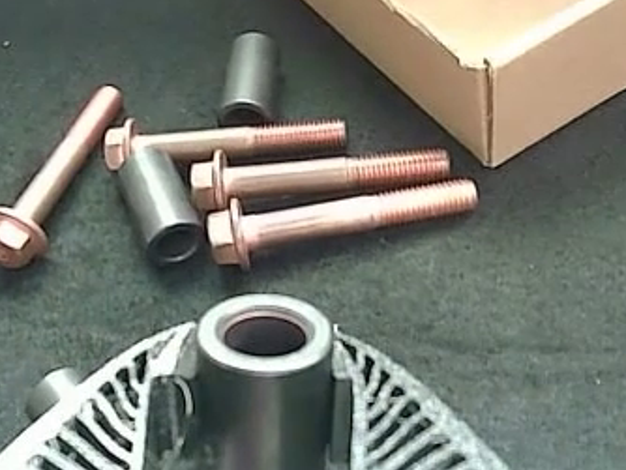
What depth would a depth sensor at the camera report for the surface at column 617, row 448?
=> Measured from the camera, the surface at column 617, row 448 is 20.2 centimeters away.
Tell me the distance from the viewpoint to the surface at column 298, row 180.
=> The estimated depth of the surface at column 298, row 180 from the camera is 25.4 centimeters.
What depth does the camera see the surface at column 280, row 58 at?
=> The distance from the camera to the surface at column 280, row 58 comes out to 30.4 centimeters.
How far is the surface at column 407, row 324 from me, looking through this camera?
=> The range from the camera to the surface at column 407, row 324 is 23.2 centimeters.
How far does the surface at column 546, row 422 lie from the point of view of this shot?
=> The surface at column 546, row 422 has a depth from the camera of 20.9 centimeters.
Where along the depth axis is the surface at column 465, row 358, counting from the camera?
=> Relative to the camera, the surface at column 465, row 358 sits at a depth of 22.3 centimeters.
